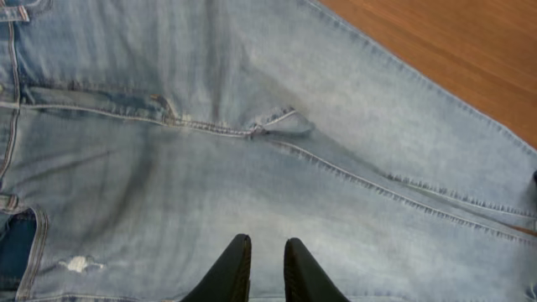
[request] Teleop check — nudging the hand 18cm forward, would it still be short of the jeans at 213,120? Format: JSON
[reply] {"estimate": true}
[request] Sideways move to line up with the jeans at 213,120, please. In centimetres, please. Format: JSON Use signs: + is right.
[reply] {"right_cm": -6.4}
